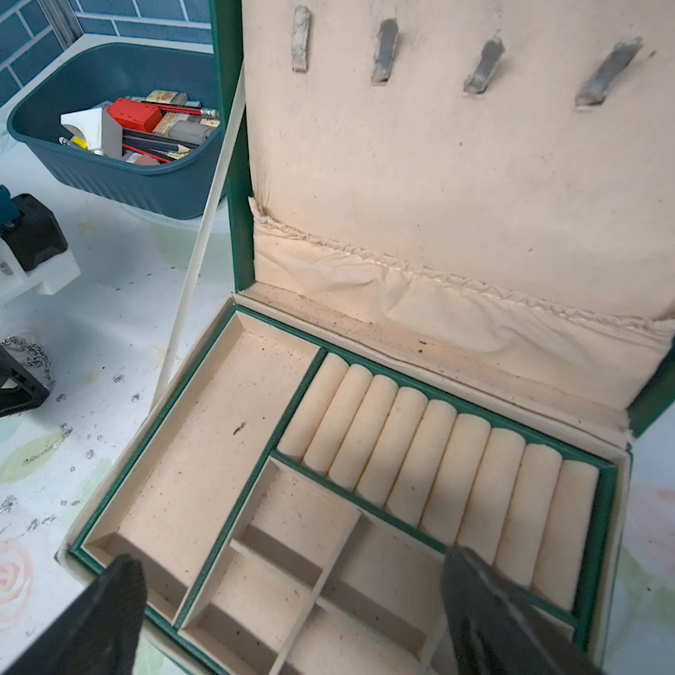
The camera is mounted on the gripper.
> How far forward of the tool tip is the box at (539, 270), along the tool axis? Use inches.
4.7
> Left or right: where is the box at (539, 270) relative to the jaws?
right
